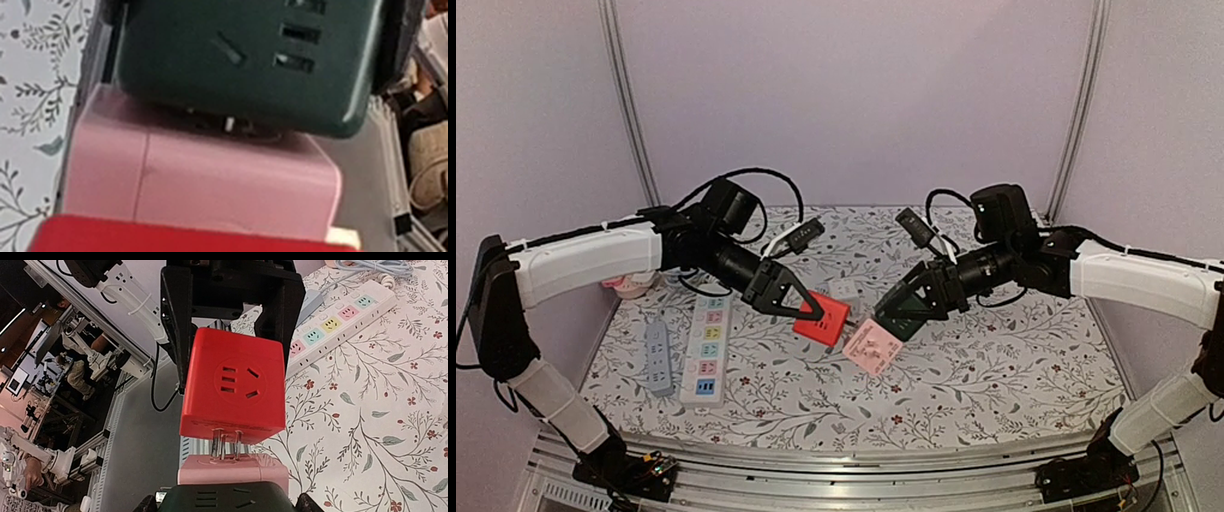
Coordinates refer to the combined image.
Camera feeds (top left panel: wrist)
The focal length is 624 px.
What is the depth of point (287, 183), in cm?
12.8
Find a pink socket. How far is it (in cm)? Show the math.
Pixel: (205, 187)
Edge pixels: (69, 146), (341, 181)
Size in the image = sqrt((341 - 69)**2 + (181 - 146)**2) = 274 px
Real size ~ 5.8 cm
Depth = focal length * real size / size in the image = 624 * 5.8 / 274 = 13.2 cm
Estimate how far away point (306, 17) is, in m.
0.124
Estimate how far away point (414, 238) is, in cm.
82.2
